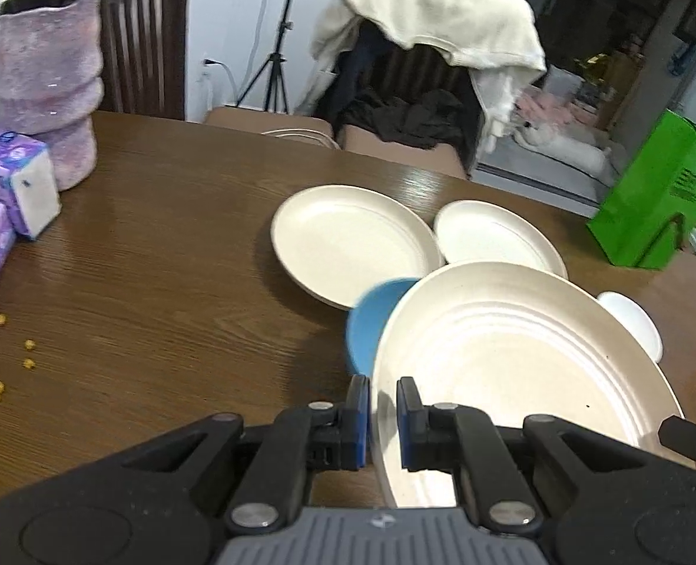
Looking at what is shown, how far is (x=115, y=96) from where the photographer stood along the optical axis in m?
0.717

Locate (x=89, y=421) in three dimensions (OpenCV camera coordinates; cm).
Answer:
(-22.3, 11.7, 31.6)

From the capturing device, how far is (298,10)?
1418 mm

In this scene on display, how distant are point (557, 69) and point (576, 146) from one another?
1.062m

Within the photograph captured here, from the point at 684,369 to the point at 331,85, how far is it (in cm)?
117.5

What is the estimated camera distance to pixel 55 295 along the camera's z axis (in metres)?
0.381

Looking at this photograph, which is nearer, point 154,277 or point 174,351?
point 174,351

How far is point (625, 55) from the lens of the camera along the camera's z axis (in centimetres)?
293.2

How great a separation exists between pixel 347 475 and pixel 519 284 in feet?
0.743

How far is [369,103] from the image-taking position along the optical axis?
125.7 centimetres

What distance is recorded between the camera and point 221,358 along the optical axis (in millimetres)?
391

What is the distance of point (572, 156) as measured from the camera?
2.612 m

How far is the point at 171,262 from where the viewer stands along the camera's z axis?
1.470 ft

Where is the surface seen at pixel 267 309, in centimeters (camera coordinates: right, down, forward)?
(-8.1, 2.7, 44.1)

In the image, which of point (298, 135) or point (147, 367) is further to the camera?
point (298, 135)

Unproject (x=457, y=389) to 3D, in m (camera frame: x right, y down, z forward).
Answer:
(0.046, 0.046, 0.181)

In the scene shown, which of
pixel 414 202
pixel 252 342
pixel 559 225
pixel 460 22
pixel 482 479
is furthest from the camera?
pixel 460 22

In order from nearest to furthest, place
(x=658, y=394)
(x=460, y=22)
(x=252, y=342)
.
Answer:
(x=658, y=394), (x=252, y=342), (x=460, y=22)

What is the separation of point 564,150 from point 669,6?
2116 millimetres

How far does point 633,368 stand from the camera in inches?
7.96

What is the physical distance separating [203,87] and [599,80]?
11.470 ft

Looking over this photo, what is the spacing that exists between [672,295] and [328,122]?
1.046 metres

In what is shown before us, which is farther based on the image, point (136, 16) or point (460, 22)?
point (460, 22)
